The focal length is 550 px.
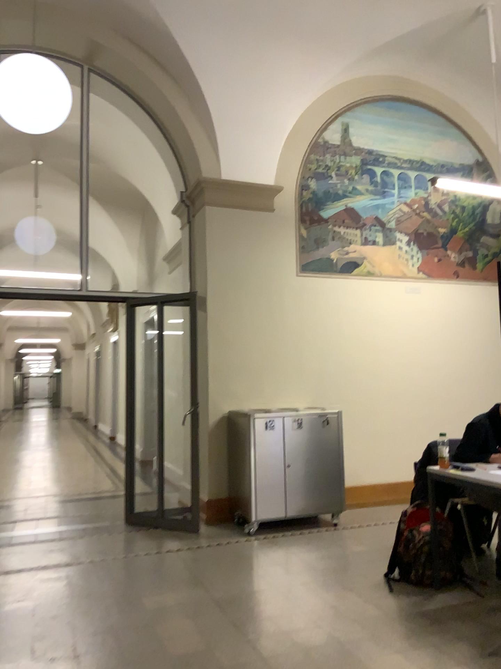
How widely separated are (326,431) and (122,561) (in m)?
2.06

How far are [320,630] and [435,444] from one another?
5.26 feet

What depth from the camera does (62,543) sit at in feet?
14.1

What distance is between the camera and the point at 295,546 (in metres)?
4.09

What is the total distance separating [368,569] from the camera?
3.57 m

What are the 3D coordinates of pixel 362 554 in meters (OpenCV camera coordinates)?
(0.79, 1.59, 3.88)

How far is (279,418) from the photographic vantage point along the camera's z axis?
4.76 metres

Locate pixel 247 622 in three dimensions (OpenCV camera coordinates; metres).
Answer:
(-0.01, 1.52, 2.86)

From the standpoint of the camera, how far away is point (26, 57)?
3.46 meters

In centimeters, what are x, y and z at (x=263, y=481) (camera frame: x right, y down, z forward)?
(12, 129, 467)

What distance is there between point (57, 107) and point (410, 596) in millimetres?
3619

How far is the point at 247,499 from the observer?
464 cm

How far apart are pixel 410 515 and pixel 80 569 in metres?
2.22

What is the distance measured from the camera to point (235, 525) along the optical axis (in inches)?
187

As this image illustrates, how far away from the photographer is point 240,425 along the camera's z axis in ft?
16.2

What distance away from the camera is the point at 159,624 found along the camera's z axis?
2.86m
